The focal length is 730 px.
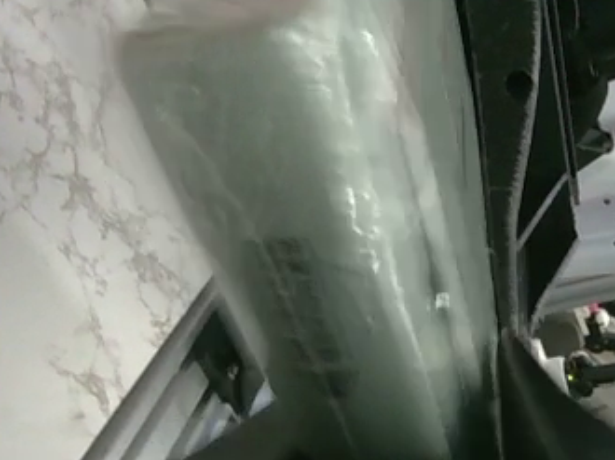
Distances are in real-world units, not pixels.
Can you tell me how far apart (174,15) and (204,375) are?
502 mm

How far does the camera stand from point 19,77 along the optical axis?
46.0cm

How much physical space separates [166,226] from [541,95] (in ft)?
1.234

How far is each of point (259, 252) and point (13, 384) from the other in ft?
1.222

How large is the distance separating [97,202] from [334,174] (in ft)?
1.478

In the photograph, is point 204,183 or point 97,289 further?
point 97,289

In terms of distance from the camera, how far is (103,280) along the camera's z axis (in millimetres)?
478

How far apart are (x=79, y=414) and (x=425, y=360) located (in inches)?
15.53

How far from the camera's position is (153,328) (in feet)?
1.672

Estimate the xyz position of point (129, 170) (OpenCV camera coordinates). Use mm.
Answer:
(-120, -41, 530)

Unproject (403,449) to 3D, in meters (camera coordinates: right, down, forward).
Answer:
(0.011, 0.024, 0.079)

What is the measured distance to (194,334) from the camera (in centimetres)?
54.4

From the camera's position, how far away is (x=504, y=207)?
19.8cm

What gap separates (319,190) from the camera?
0.063 meters

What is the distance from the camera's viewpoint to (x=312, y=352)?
72 mm

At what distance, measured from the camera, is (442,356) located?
0.274 ft

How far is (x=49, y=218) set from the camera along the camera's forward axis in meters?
0.451

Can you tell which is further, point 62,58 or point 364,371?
point 62,58

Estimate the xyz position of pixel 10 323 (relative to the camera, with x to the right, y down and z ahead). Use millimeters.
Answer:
(-153, 49, 409)

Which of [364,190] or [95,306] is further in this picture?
[95,306]

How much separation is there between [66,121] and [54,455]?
20.2 centimetres

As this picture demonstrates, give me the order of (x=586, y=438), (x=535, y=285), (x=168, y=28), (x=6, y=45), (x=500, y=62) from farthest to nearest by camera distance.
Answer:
(x=6, y=45)
(x=535, y=285)
(x=500, y=62)
(x=586, y=438)
(x=168, y=28)

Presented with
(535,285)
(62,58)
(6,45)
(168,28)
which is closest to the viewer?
(168,28)
